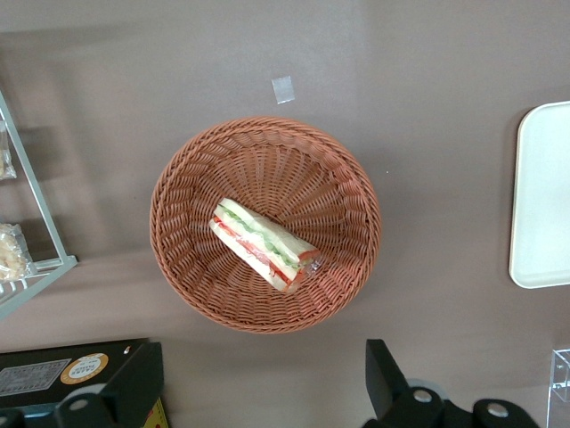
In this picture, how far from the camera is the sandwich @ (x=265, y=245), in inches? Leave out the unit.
15.8
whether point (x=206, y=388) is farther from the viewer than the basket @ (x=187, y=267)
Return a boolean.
true
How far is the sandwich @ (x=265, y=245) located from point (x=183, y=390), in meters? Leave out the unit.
0.357
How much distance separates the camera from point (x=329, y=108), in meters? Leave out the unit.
0.449
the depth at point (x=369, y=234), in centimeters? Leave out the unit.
44.3
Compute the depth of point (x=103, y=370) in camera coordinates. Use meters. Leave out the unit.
0.486
